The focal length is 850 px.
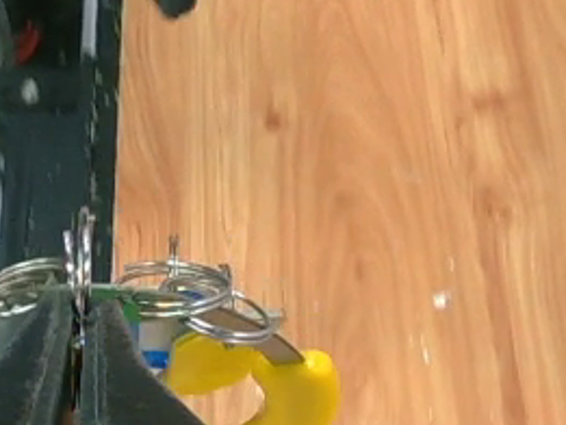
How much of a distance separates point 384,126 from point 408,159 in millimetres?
31

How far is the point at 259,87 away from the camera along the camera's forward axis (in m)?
0.650

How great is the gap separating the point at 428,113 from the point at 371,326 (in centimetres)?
17.6

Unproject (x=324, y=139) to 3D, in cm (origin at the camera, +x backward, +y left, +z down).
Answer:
(-64.2, -2.8, -5.4)

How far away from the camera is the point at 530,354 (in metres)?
0.605

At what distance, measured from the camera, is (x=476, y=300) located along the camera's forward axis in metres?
0.613

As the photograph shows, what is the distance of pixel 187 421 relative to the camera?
9.0 cm

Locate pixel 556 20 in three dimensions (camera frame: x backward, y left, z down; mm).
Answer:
(-723, -213, -153)

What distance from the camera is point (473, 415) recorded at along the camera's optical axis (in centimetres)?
58.1

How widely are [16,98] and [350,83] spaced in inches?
10.00

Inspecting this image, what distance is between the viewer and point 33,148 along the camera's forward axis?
23.38 inches

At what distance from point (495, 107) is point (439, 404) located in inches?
9.26

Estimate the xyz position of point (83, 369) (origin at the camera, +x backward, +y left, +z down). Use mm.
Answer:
(-106, 26, 20)

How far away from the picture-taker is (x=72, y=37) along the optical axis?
62.6 centimetres

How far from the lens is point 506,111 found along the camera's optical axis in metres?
0.680

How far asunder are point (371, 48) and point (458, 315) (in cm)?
21.7

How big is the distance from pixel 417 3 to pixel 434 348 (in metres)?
0.282

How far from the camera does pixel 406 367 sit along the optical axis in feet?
1.920
